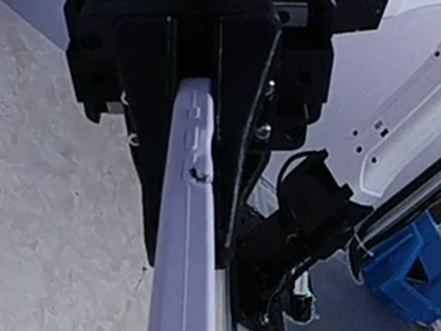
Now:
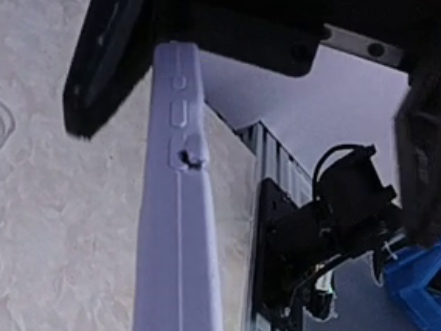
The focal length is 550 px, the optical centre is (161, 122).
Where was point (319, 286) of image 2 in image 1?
[297, 291]
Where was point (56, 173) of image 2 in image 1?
[26, 213]
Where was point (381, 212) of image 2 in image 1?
[341, 210]
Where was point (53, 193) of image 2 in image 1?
[25, 232]
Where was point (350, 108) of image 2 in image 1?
hidden
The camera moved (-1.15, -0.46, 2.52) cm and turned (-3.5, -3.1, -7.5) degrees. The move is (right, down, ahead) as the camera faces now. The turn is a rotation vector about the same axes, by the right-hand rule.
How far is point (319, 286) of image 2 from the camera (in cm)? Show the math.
In image 1: (297, 291)
Lens distortion: too large to triangulate
Depth by eye ≈ 59.5 cm
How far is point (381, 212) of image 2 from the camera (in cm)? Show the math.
In image 1: (341, 210)
Lens distortion: too large to triangulate
Depth by eye ≈ 47.0 cm
